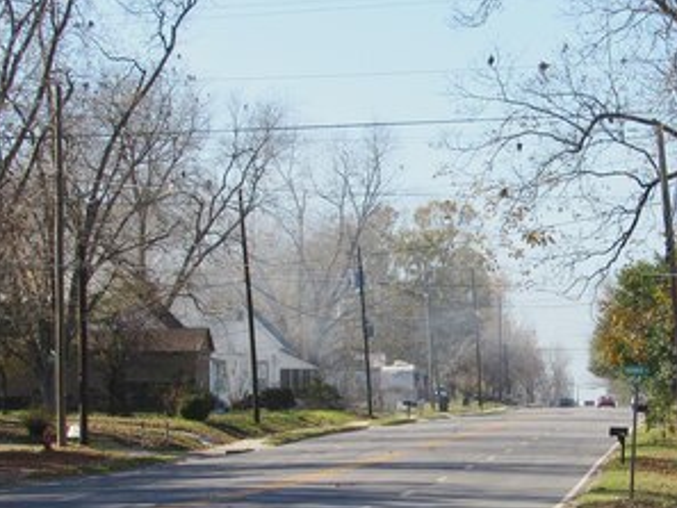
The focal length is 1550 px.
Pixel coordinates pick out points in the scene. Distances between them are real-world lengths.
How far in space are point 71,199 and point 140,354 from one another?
22786mm

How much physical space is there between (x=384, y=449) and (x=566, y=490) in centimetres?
1786

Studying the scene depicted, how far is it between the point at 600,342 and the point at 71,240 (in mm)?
20095

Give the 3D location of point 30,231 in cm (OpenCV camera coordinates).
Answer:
(-1035, -75, 5383)

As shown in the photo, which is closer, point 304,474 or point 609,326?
point 304,474

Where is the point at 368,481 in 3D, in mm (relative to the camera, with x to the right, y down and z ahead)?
(647, 5015, 34164)

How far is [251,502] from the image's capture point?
93.3ft

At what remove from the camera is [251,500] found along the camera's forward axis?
29.0 metres

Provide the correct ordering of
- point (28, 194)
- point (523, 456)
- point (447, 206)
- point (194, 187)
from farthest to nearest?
point (194, 187) → point (28, 194) → point (523, 456) → point (447, 206)

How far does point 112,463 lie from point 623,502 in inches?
824

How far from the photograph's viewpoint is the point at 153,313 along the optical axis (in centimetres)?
6952

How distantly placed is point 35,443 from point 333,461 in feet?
36.5

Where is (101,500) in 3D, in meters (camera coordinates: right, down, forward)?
(-4.49, 4.68, 29.95)

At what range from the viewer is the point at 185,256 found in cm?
6941

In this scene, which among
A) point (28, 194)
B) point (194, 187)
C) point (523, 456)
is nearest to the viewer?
point (523, 456)

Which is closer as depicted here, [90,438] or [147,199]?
[90,438]

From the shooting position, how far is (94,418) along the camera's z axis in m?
61.0

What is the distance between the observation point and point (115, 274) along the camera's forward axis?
61182 mm

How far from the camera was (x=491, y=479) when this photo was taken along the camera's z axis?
1381 inches

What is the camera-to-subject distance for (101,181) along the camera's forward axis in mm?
57459

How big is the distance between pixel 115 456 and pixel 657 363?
18.0m

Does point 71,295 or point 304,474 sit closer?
point 304,474

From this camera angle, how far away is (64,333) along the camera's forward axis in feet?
168
